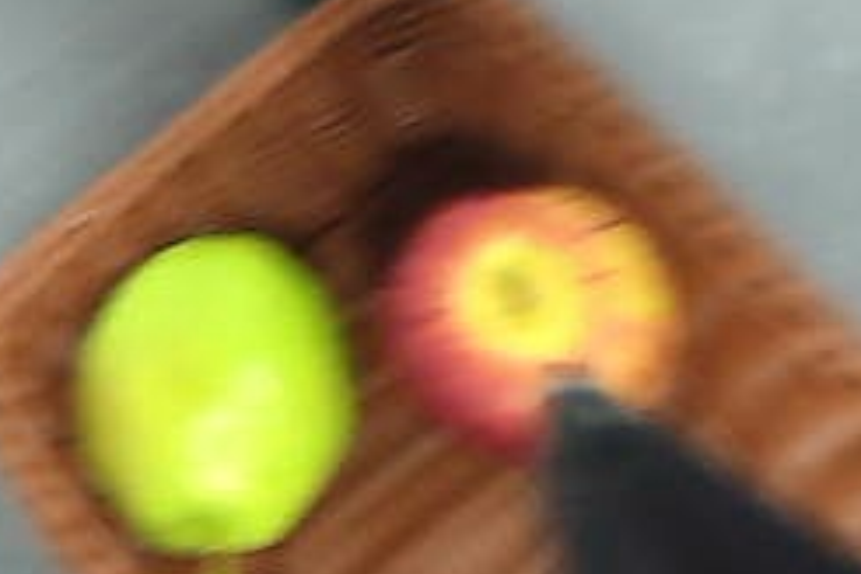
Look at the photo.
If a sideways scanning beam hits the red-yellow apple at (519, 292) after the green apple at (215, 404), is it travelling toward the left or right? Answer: right
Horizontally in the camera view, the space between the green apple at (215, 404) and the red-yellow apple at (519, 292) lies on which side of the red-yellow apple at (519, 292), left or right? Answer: left
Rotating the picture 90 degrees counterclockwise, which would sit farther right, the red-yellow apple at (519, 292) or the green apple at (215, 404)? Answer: the green apple
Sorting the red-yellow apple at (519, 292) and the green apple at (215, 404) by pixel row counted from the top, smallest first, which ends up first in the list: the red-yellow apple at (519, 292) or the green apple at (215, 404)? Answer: the red-yellow apple
